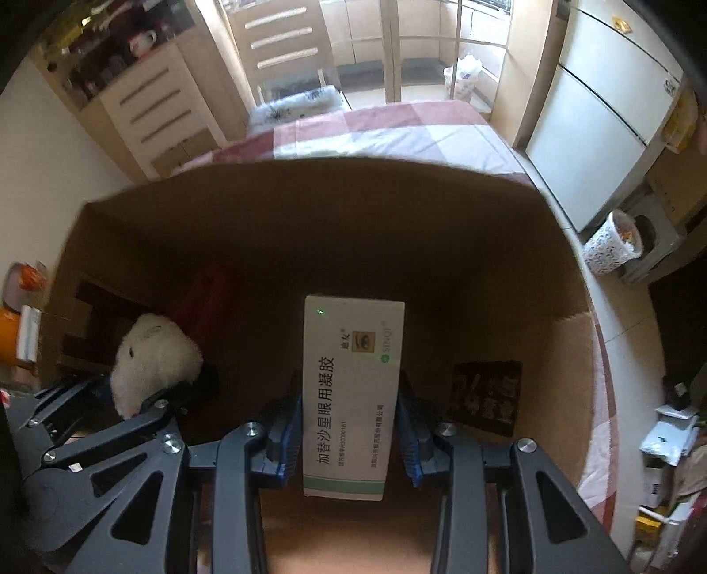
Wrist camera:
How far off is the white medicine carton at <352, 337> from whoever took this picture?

Approximately 3.9in.

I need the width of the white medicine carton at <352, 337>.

Maybe 1.4in.

